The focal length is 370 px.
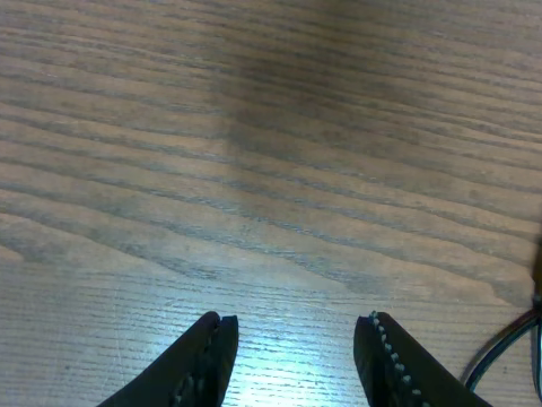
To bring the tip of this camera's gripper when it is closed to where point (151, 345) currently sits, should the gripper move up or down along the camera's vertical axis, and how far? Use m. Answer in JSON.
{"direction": "down", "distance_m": 0.038}

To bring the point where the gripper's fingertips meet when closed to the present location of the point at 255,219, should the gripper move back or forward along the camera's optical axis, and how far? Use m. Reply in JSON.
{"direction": "forward", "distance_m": 0.091}

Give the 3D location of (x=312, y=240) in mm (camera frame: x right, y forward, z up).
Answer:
(21, 187, -19)

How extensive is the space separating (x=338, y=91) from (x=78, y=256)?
0.152 m

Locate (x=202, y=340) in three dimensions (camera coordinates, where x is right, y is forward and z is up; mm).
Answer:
(-14, 78, -29)

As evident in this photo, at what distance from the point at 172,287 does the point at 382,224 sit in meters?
0.112

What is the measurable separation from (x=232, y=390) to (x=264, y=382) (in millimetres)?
17

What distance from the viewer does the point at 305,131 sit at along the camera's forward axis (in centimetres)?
18.3

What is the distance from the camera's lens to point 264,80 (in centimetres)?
18.1

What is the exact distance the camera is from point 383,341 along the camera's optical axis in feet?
0.265

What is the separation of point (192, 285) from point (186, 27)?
0.414 ft

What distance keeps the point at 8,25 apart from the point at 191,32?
3.31 inches

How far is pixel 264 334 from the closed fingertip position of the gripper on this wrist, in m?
0.102

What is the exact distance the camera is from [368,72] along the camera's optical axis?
18.1cm

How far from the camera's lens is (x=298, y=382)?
0.192m

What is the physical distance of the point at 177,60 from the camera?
180mm

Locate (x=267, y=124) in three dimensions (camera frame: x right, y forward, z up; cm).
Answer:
(-0.2, 18.3, 3.9)

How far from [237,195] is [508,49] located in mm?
159

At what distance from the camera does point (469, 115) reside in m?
0.182

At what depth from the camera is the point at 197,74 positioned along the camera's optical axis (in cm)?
18.1

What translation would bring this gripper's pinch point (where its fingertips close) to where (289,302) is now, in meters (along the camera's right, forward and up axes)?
(0.004, 0.094, -0.017)

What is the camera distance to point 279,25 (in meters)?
0.179
